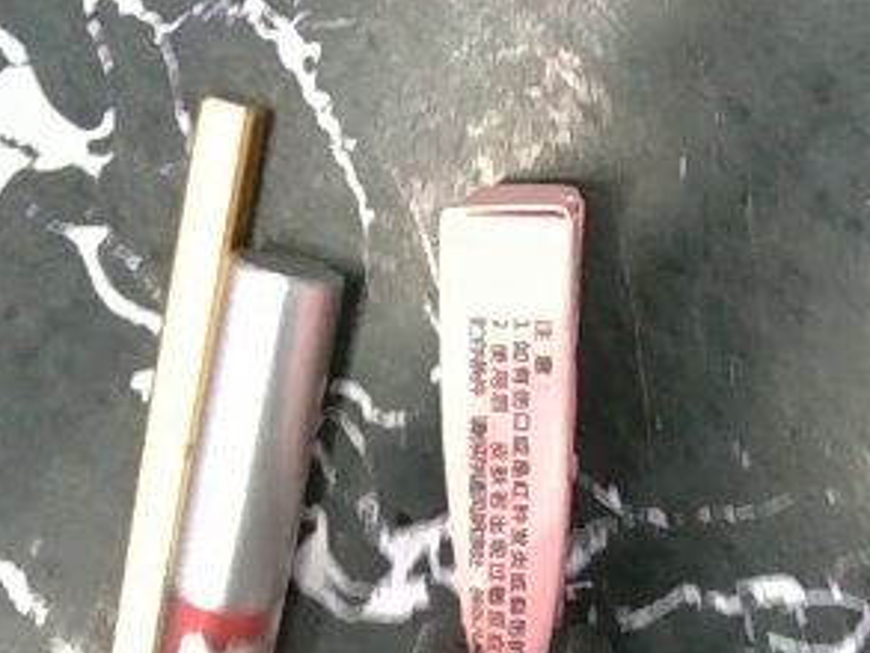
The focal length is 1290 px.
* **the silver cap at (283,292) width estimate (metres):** 0.013
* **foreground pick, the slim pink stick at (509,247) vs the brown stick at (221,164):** slim pink stick
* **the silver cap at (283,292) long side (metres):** 0.041
